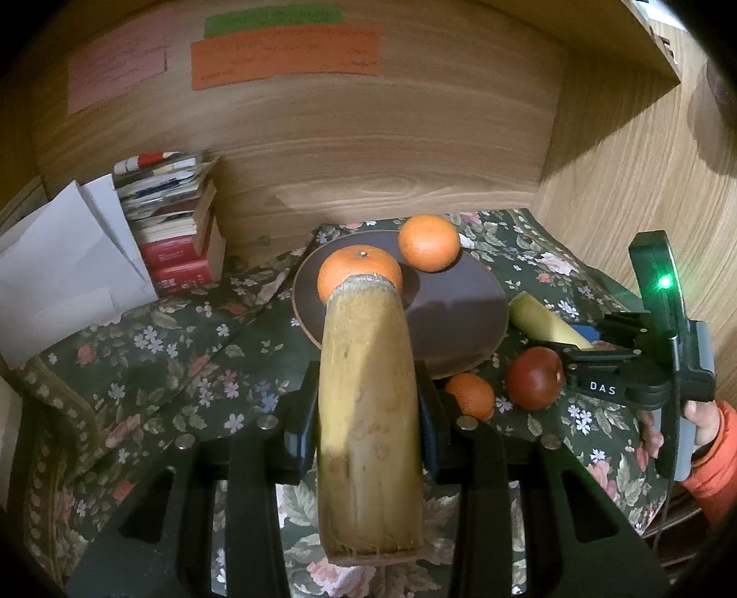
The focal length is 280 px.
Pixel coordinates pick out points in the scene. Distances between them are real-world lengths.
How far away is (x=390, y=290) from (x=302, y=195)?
260 millimetres

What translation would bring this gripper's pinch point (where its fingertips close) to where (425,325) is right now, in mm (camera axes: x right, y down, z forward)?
(49, -11, 108)

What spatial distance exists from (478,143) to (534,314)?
26.4cm

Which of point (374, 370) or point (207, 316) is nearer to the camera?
point (374, 370)

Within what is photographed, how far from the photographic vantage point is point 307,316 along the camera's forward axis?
22.0 cm

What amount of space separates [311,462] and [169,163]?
292 mm

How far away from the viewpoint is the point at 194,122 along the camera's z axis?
219 millimetres

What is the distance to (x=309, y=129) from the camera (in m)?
0.273

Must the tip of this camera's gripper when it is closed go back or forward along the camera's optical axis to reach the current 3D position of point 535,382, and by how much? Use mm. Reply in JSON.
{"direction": "forward", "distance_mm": 30}

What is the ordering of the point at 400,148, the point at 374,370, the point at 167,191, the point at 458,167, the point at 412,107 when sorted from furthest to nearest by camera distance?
the point at 458,167 > the point at 400,148 > the point at 412,107 > the point at 167,191 > the point at 374,370

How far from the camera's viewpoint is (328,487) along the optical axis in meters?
0.067

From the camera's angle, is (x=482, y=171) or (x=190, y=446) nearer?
(x=190, y=446)

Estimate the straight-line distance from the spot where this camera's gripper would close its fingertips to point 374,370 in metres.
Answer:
0.045

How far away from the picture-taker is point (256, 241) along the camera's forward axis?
0.340 metres

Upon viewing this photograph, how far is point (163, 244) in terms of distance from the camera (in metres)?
0.206

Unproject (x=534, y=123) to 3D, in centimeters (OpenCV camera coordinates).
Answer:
(26.3, -27.5, 32.9)

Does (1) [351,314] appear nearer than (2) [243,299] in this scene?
Yes

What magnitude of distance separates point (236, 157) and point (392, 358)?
29.3cm

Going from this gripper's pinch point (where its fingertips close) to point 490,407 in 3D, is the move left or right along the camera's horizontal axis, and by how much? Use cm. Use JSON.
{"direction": "right", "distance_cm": 7.9}

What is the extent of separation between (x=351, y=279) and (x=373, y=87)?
0.269 m

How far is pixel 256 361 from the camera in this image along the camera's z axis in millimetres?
205

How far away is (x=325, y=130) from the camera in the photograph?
280 mm

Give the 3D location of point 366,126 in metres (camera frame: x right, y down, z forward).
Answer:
(-0.002, -0.201, 0.289)

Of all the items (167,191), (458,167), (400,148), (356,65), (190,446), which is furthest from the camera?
(458,167)

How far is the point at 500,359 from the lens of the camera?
0.217 m

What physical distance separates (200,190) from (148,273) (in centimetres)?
9.4

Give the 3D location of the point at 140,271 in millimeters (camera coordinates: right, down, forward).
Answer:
(-209, -24, 197)
